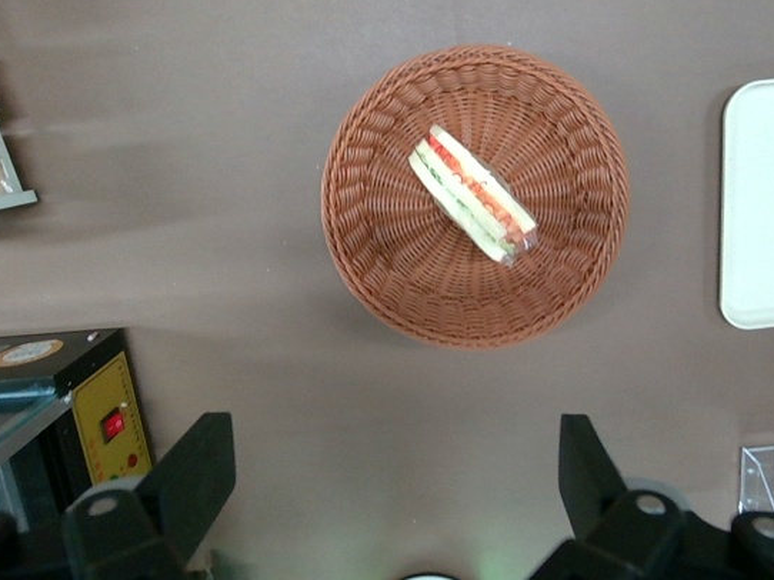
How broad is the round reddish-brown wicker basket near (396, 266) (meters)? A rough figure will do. About 0.29 m
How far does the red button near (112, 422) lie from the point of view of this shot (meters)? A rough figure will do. About 0.57 m
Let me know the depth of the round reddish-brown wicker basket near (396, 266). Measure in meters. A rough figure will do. About 0.59 m
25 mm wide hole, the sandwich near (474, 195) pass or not No
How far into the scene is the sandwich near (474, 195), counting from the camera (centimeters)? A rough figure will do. About 49 cm
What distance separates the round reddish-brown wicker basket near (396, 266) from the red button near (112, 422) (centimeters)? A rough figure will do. About 34 cm
